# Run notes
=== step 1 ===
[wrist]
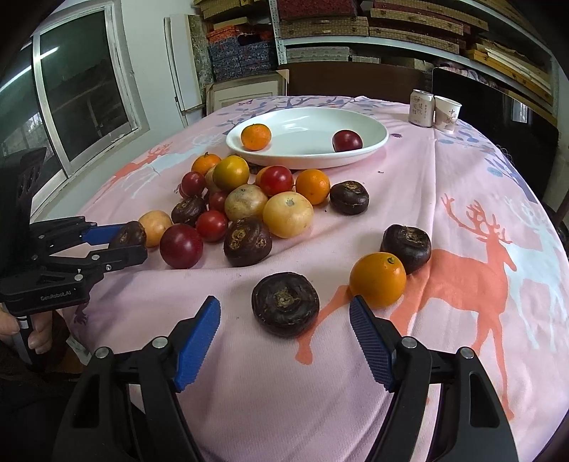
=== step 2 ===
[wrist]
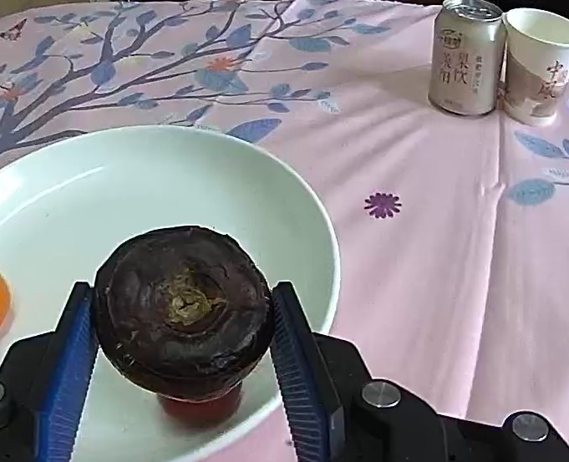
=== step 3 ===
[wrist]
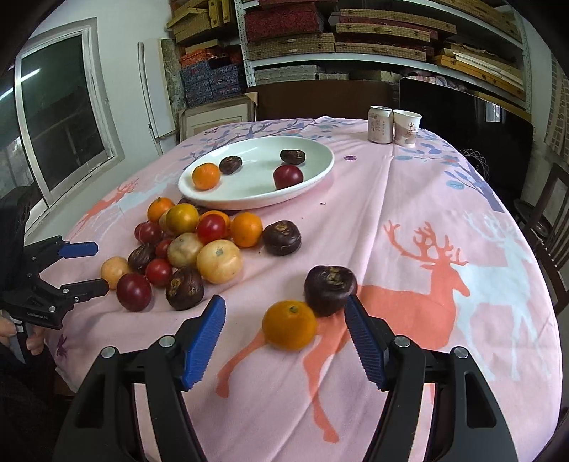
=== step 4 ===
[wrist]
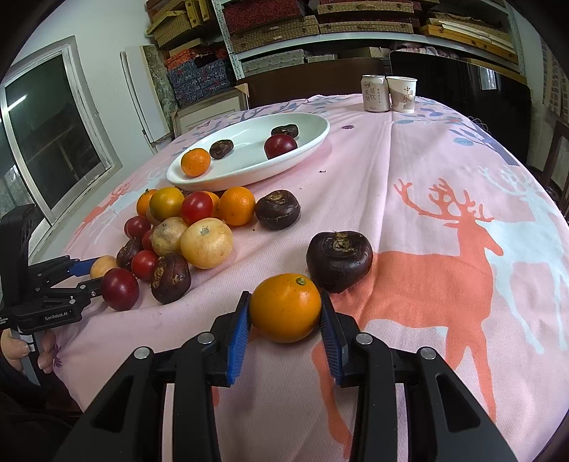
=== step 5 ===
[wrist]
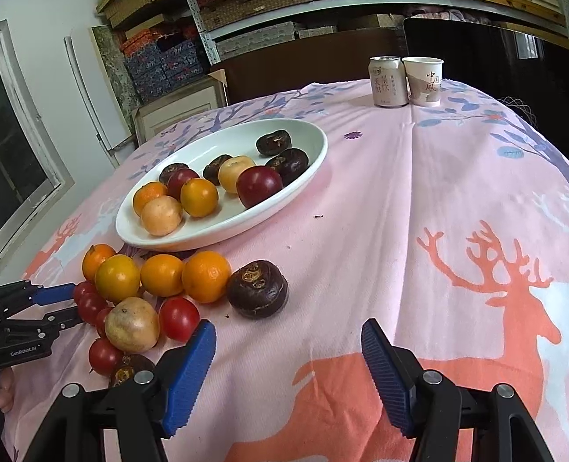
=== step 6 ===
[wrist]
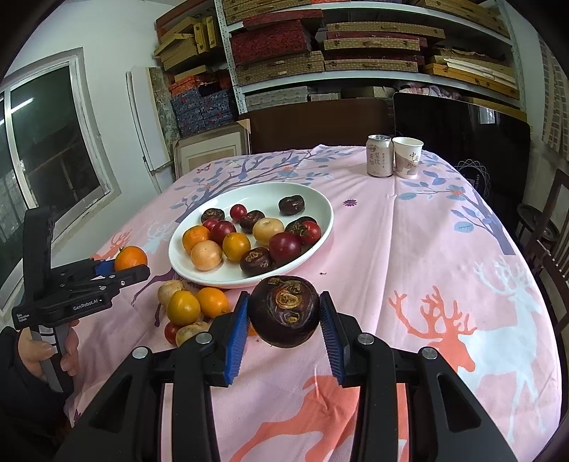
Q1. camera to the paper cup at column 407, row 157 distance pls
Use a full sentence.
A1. Measured from the camera, the paper cup at column 407, row 157 is 0.395 m away.

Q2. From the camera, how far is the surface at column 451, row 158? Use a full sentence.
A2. The camera sees the surface at column 451, row 158 at a depth of 0.877 m.

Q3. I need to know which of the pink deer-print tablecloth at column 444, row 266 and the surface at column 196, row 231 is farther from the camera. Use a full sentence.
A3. For the pink deer-print tablecloth at column 444, row 266 versus the surface at column 196, row 231, the deeper object is the surface at column 196, row 231.

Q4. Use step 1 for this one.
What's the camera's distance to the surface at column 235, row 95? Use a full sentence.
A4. In camera coordinates, the surface at column 235, row 95 has a depth of 1.242 m.

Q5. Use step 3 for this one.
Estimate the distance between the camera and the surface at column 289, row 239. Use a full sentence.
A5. The surface at column 289, row 239 has a depth from the camera of 0.215 m.

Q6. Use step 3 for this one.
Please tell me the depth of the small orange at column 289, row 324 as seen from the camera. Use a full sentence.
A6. Relative to the camera, the small orange at column 289, row 324 sits at a depth of 0.131 m.

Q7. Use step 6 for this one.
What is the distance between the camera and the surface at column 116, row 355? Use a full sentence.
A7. The distance between the lens and the surface at column 116, row 355 is 0.193 m.

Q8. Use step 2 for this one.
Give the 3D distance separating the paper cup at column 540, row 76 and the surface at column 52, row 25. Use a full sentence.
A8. In the real scene, the paper cup at column 540, row 76 and the surface at column 52, row 25 are separated by 0.595 m, point to point.

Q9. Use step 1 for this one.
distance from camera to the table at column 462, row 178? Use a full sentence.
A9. The distance between the lens and the table at column 462, row 178 is 0.227 m.

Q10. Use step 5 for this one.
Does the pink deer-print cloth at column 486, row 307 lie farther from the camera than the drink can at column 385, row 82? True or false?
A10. false

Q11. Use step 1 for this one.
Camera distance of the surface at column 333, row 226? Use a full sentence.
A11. The camera is separated from the surface at column 333, row 226 by 0.198 m.

